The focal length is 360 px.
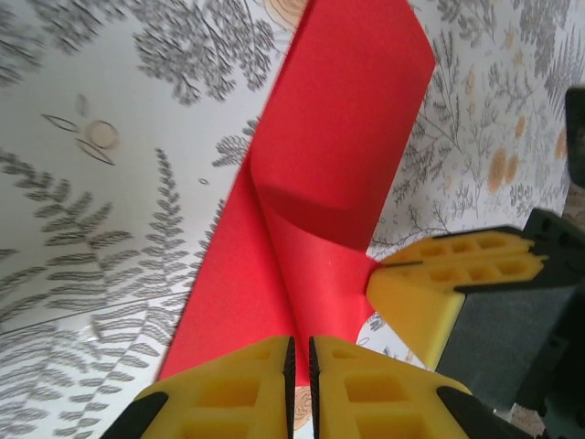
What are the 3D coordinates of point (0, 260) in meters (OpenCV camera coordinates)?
(-0.073, 0.010, 0.087)

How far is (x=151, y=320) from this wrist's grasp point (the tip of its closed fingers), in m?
0.055

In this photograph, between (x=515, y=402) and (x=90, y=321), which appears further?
(x=515, y=402)

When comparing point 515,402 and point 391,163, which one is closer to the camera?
point 515,402

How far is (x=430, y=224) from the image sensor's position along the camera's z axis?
0.246 m

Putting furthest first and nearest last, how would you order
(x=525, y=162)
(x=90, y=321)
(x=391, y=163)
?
(x=525, y=162) → (x=391, y=163) → (x=90, y=321)

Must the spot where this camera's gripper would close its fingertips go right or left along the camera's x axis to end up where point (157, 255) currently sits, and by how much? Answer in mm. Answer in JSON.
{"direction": "left", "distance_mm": 46}

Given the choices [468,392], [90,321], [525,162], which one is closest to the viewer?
[468,392]

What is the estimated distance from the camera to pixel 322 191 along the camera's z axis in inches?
6.32

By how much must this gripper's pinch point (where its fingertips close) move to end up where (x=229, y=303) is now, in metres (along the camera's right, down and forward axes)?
(-0.028, -0.002, 0.045)

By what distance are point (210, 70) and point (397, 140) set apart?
0.114 meters

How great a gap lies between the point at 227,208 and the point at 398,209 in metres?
0.118

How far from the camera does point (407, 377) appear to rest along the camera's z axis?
6.8 cm

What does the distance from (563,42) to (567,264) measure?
357mm

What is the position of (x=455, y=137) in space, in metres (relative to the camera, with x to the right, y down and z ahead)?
(0.109, -0.056, 0.241)

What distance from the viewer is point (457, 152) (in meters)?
0.249

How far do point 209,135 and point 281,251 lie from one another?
0.050 meters

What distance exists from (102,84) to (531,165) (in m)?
0.424

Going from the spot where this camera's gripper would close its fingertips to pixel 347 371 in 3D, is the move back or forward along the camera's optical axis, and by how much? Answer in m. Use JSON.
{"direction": "back", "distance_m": 0.023}

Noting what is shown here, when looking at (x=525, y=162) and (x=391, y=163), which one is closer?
(x=391, y=163)

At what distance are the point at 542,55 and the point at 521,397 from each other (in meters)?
0.323

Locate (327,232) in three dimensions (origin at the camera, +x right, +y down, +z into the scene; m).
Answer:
(0.015, 0.006, 0.169)

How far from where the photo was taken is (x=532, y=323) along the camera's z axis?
120 mm

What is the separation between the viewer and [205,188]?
0.121 m

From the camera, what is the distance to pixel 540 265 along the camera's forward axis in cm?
12.7

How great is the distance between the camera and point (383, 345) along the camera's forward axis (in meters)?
0.237

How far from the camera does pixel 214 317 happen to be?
13.6 centimetres
